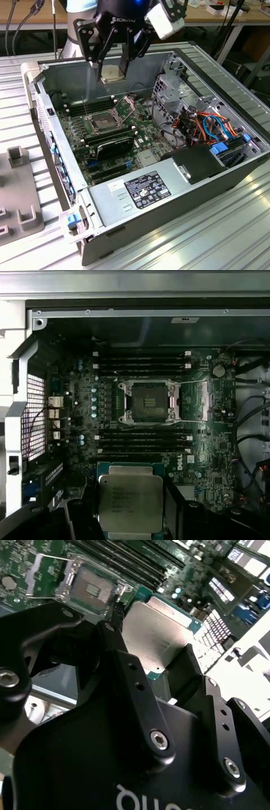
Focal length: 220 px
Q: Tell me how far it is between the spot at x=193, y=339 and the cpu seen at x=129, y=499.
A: My estimate is 26.5 centimetres.
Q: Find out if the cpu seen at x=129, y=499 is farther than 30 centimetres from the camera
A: No.
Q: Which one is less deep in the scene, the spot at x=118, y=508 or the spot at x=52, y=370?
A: Looks like the spot at x=118, y=508.
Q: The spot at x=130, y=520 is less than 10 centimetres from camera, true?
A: No.
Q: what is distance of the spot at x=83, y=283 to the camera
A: I'd estimate 38.6 centimetres.
